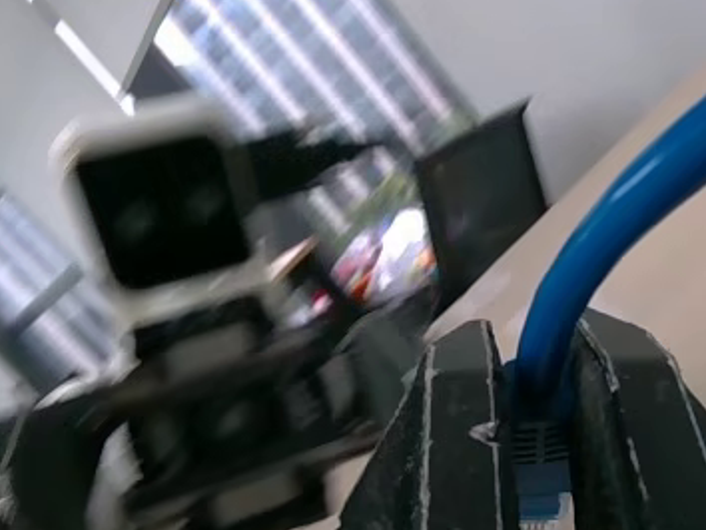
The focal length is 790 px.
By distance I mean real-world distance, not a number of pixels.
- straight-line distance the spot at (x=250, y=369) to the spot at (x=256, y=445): 2cm
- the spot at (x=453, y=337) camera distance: 9cm
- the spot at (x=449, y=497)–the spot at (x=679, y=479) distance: 2cm
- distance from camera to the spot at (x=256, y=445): 19cm
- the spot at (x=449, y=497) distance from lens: 6cm
